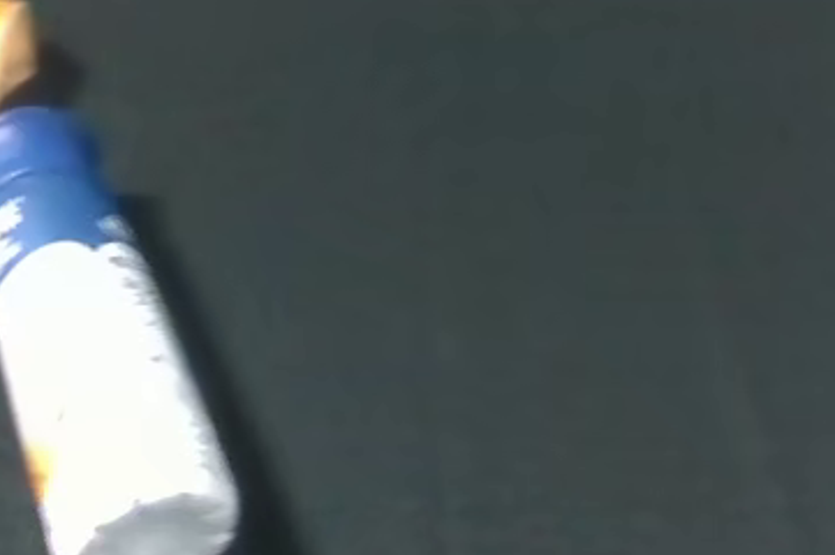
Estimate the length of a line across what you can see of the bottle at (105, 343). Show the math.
True size: about 4.7 cm
Edges: (4, 374), (168, 325)
Size in pixels = sqrt((168 - 4)^2 + (374 - 325)^2) = 171 px
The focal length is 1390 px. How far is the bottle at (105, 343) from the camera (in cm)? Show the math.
Depth = focal length * true size / size in pixels = 1390 * 4.7 / 171 = 38.2 cm
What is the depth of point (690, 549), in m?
0.392
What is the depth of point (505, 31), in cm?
56.7
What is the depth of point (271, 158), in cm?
52.3
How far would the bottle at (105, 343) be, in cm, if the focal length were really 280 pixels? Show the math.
Depth = focal length * true size / size in pixels = 280 * 4.7 / 171 = 7.7 cm
